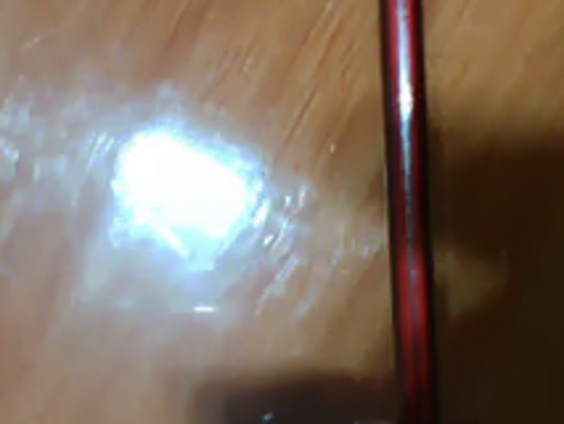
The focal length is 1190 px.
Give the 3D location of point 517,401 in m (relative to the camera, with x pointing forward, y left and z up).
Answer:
(0.288, -0.055, -0.045)

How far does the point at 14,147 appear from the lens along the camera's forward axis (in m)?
0.285

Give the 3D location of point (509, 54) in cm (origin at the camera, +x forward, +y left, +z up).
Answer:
(28.6, -5.4, 3.7)

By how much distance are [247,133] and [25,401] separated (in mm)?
84

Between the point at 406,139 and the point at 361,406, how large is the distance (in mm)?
65

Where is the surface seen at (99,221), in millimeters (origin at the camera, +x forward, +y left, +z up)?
(286, 44, -2)

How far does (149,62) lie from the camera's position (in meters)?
0.285

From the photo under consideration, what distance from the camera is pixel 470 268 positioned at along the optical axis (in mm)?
287

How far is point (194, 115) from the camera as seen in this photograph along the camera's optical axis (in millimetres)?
285

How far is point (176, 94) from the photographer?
285mm

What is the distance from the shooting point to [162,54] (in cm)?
28.5

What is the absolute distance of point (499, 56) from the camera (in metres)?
0.286

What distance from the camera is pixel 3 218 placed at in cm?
28.5

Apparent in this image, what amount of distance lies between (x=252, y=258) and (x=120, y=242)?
3.2 cm

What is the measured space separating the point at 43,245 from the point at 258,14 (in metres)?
0.076

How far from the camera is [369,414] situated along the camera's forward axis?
0.287 meters

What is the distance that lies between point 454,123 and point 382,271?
3.9 cm
